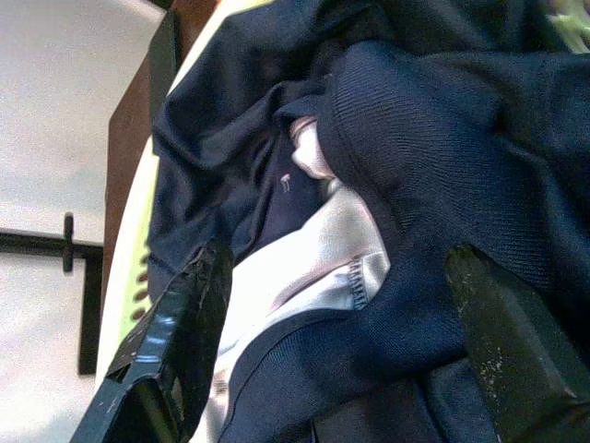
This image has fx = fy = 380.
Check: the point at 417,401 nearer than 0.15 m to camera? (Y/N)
Y.
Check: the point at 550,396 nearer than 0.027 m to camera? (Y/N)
N.
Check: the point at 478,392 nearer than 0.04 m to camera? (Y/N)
N.
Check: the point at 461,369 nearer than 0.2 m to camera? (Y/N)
Y.
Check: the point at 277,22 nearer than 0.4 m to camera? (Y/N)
Y.
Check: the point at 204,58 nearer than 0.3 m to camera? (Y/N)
Y.
